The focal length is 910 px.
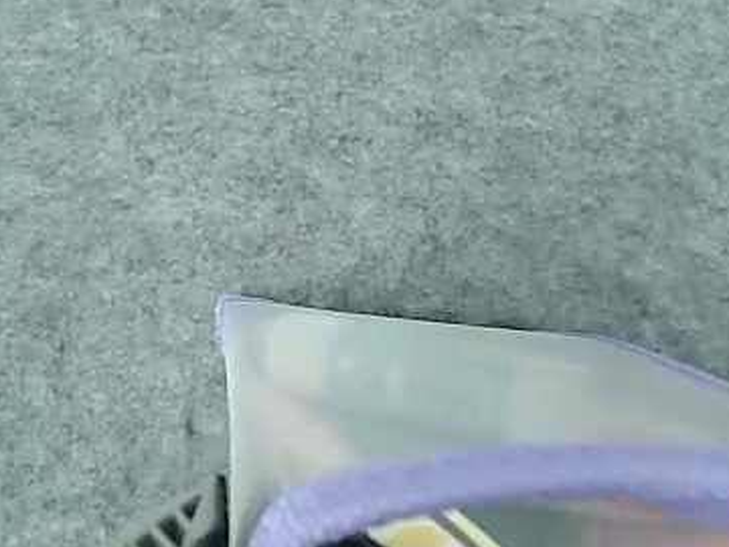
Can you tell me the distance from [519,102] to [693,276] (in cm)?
8.8

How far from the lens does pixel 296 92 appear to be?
340 millimetres

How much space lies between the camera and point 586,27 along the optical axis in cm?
36.2

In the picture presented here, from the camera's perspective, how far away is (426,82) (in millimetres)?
347

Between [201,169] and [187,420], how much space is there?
9.1cm

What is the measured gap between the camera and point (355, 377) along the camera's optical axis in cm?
27.6

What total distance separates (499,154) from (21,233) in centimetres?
17.0

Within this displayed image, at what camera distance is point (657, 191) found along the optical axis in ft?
1.107

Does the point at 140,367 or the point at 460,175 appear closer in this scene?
the point at 140,367

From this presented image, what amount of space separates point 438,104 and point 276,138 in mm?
61

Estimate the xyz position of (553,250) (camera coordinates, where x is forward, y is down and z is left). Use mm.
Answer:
(325, -8, -65)

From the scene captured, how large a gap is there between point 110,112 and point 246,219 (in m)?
0.065

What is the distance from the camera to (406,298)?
0.313 m

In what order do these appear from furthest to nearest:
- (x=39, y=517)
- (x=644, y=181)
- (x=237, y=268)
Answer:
1. (x=644, y=181)
2. (x=237, y=268)
3. (x=39, y=517)

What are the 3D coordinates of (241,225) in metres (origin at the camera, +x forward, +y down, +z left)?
(0.318, -0.017, 0.043)

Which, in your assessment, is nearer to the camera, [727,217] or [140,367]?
[140,367]

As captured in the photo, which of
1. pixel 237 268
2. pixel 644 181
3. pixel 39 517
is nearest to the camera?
pixel 39 517

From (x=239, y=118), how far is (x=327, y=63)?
39 mm

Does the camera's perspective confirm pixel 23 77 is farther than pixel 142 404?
Yes

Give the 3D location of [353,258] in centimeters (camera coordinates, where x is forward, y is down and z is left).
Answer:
(31.7, -0.5, 0.4)

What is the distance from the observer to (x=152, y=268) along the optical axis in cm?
30.8

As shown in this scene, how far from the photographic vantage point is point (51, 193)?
0.316 meters

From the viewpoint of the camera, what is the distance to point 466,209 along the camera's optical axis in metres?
0.328
